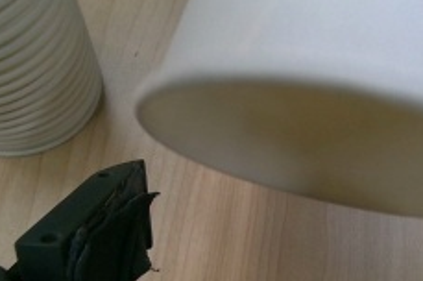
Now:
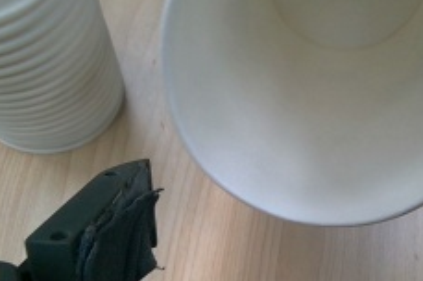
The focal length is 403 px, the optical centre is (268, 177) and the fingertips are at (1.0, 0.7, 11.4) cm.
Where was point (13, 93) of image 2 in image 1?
out of view
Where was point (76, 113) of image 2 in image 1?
[47, 109]
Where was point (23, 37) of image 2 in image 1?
out of view
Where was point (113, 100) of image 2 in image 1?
[90, 95]
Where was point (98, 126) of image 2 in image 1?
[73, 125]
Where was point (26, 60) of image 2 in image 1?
out of view
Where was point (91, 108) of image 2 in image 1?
[65, 103]
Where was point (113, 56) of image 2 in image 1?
[89, 47]
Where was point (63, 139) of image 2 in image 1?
[32, 139]
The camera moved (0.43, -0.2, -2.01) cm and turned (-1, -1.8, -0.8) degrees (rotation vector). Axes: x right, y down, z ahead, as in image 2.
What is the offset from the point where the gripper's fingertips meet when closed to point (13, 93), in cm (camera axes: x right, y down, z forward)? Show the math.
Same point in image 1: out of view, so can't triangulate
Depth by eye ≈ 14.8 cm
Right of the camera = (x - centre x) * depth / focal length = (13 - 268) * 14.8 / 403 = -9.4 cm
Down from the camera = (y - centre y) * depth / focal length = (93 - 177) * 14.8 / 403 = -3.1 cm
Offset = (right, down, depth) - fingertips = (-9.4, -3.1, 14.8) - (1.0, 0.7, 11.4) = (-10.4, -3.8, 3.4) cm
Would closing now pinch that exact spot? no
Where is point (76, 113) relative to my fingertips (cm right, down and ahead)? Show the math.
Same point in image 1: (47, 109)
Lens distortion: small
With the camera's turn undone = (47, 109) rotated by (1, 1.8, 0.8) degrees = (64, 100)
Shift in y = 100 - 113 = -13 px
Pixels from centre = 100 - 177 = -77 px
Depth = (focal length * move down - pixels from centre * move ahead) / shift = (403 * (-0.2) - (-77) * (-2.01)) / (-13) = (-80.6 - 154.77) / (-13) = -235.37 / (-13) = 18.1 cm
Right of the camera = (x - centre x) * depth / focal length = (76 - 268) * 18.1 / 403 = -8.6 cm
Down from the camera = (y - centre y) * depth / focal length = (113 - 177) * 18.1 / 403 = -2.9 cm
Offset = (right, down, depth) - fingertips = (-8.6, -2.9, 18.1) - (1.0, 0.7, 11.4) = (-9.6, -3.6, 6.7) cm
Would closing now pinch that exact spot? no
